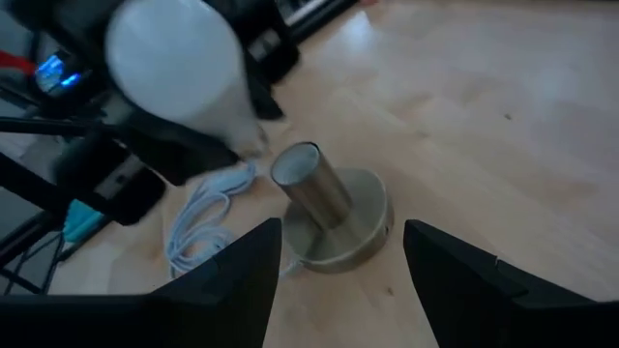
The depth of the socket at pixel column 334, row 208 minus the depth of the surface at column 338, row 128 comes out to -12.9 centimeters.
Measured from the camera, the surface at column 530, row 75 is 27.7 centimeters away.
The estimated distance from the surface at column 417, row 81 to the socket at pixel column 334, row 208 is 20.1 centimeters.
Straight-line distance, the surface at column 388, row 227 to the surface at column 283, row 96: 31.2 centimeters.
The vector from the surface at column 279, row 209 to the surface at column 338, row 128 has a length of 11.8 centimeters.
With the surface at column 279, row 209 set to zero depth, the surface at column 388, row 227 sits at -8.4 centimeters.
